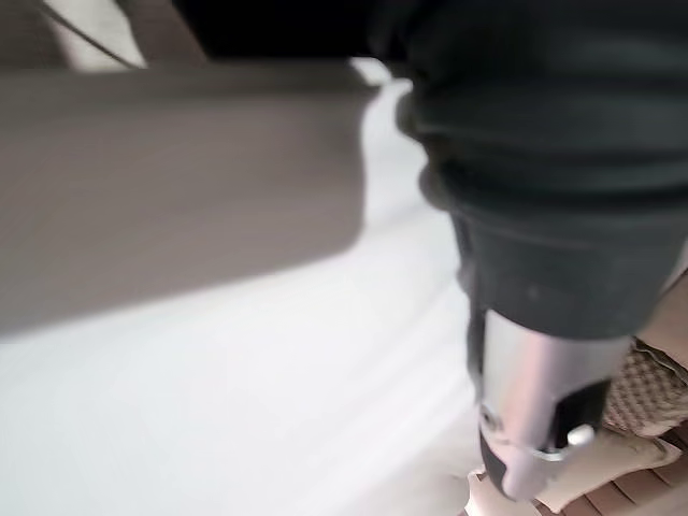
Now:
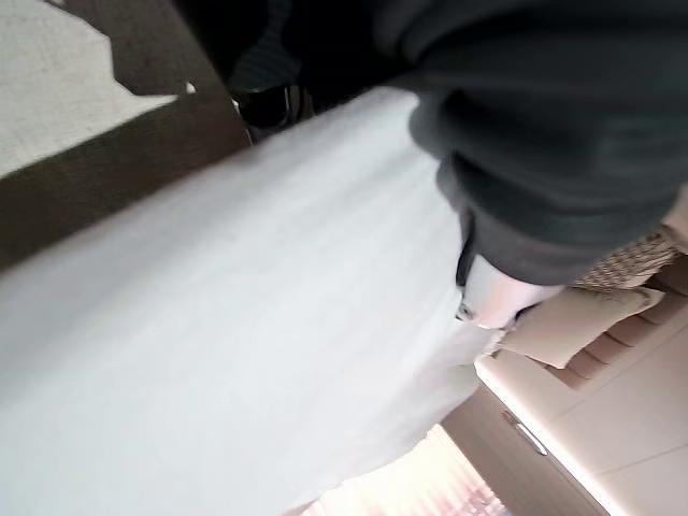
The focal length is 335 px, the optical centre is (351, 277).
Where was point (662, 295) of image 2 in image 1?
[679, 453]
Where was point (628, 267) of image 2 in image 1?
[649, 411]
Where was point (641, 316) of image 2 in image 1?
[654, 472]
